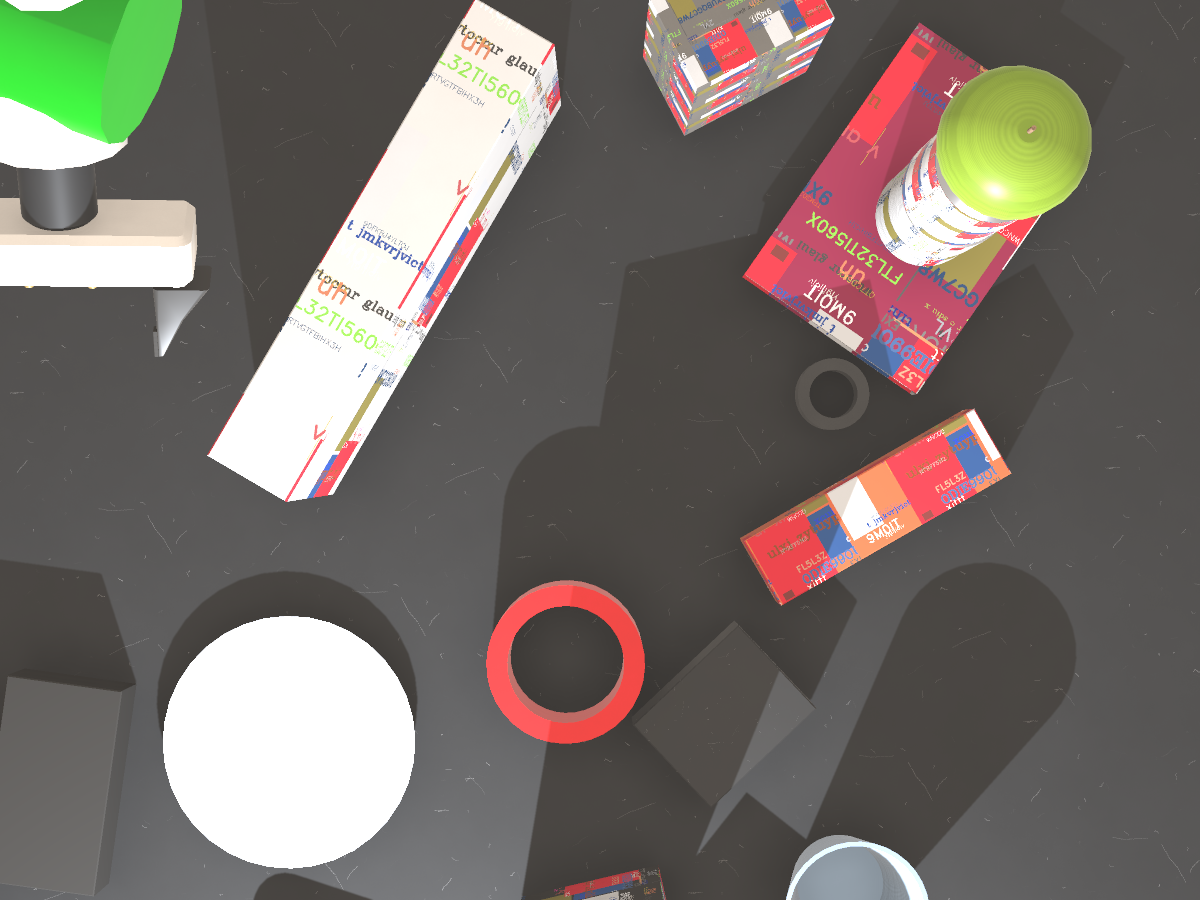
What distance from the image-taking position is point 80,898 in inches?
50.52

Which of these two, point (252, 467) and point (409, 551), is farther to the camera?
point (409, 551)

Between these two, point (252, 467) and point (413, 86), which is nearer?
point (252, 467)

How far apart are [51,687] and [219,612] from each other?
0.118 m

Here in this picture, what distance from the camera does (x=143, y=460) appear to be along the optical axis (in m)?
1.284

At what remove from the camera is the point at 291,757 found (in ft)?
4.197

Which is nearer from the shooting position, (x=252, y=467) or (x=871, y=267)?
(x=252, y=467)

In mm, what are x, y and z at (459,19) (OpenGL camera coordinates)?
(-95, 290, -1284)

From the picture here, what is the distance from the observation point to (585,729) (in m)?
1.235

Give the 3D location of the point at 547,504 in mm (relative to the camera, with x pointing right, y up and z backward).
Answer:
(-35, -37, -1284)

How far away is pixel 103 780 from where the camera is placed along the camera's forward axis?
124.3 cm

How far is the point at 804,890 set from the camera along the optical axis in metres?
1.279

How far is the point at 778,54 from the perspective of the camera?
1148 mm

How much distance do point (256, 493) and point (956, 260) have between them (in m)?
0.494

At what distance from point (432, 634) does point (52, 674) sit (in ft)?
0.836

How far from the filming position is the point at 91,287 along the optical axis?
3.450ft

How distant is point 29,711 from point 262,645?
155 mm

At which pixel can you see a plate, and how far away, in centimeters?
(289, 742), 127.9 centimeters
